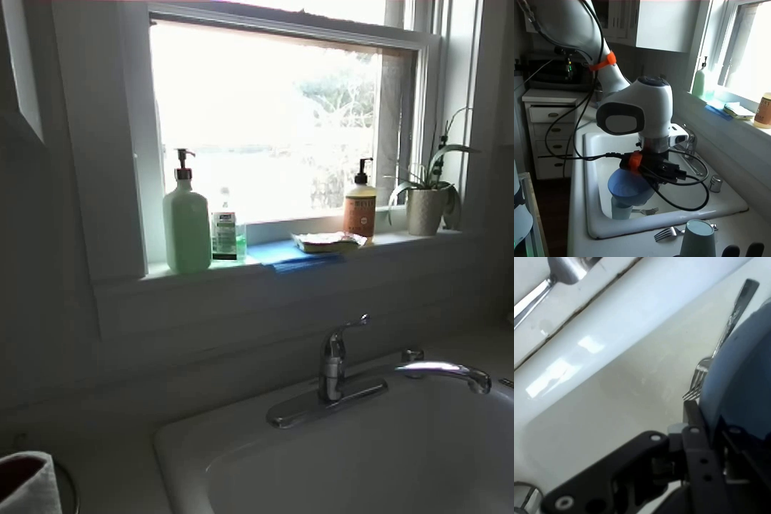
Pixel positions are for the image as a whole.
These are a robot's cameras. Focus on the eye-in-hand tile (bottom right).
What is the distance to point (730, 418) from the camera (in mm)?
175

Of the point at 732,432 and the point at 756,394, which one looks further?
the point at 756,394

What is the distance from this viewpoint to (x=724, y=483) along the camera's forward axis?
86 mm

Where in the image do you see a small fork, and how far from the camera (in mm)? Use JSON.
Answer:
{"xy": [734, 317], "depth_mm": 380}

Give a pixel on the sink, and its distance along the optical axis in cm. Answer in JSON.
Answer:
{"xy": [622, 320], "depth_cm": 20.7}

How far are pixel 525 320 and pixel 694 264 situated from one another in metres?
0.14

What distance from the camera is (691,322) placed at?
0.39 m

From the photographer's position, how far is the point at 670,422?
49.5 cm

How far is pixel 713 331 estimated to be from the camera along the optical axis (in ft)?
1.31

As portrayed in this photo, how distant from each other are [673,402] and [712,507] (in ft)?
1.32

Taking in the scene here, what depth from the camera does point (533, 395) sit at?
0.849 feet

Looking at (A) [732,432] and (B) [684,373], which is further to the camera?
(B) [684,373]

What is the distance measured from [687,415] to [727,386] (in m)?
0.03

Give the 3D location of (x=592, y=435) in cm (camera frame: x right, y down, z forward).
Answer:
(-6.9, 7.0, 38.7)

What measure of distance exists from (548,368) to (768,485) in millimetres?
202

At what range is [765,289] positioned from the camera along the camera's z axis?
351 mm

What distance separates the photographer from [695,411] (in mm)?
151

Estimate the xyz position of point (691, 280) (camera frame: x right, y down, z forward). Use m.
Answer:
(0.033, -0.071, 0.186)

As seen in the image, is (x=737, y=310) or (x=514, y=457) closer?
(x=514, y=457)
